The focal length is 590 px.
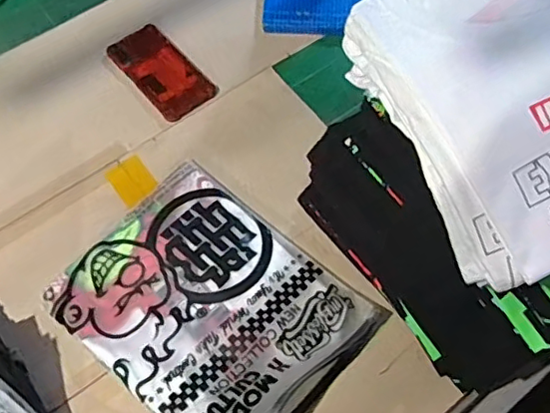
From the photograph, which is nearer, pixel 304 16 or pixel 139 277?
pixel 139 277

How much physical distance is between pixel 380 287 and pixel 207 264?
197 mm

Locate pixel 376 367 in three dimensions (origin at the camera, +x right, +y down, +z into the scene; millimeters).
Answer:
(111, 175, 629)

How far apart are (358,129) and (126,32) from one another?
0.464m

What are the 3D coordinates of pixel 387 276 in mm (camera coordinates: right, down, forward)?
(119, 74, 606)

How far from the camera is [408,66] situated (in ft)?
1.521

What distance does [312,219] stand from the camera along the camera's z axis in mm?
702

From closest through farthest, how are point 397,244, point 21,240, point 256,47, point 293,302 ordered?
point 397,244 → point 293,302 → point 21,240 → point 256,47

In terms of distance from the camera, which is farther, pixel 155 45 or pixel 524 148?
pixel 155 45

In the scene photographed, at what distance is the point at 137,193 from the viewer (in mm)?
743

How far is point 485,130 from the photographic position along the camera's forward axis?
43.9 centimetres

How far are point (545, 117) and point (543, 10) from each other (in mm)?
89

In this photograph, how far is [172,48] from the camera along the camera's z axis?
33.02 inches

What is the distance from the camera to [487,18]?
0.462 metres

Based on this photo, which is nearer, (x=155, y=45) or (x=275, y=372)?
(x=275, y=372)

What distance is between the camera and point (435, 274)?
55.0cm

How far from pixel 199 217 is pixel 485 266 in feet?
1.170

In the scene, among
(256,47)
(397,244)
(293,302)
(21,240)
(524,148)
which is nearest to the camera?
(524,148)

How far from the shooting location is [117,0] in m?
0.878

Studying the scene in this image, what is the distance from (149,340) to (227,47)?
42.9 cm

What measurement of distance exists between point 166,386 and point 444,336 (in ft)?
0.930

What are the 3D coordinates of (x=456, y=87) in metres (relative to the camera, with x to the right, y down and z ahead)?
(0.142, -0.092, 0.448)

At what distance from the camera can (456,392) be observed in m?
0.597
